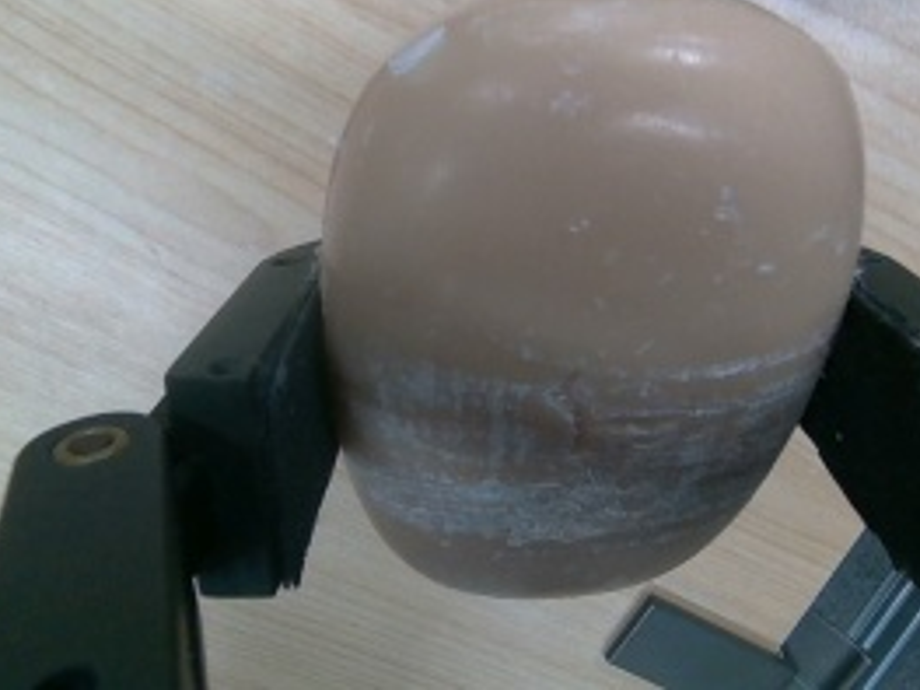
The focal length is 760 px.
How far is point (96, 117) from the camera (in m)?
0.146
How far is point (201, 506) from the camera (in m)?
0.071
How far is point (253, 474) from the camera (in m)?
0.070
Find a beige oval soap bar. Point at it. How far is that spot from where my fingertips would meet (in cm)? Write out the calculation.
Where the fingertips would meet: at (586, 327), depth ≈ 11.2 cm
Beige oval soap bar: at (596, 190), depth ≈ 7.1 cm
Ahead = object depth - fingertip depth = 7.1 - 11.2 = -4.1 cm
Right of the fingertips ≈ -0.2 cm
Down from the fingertips ≈ -1.6 cm
Total distance = √(ahead² + right² + down²) = √((-4.1)² + (-0.2)² + (-1.6)²) = 4.4 cm
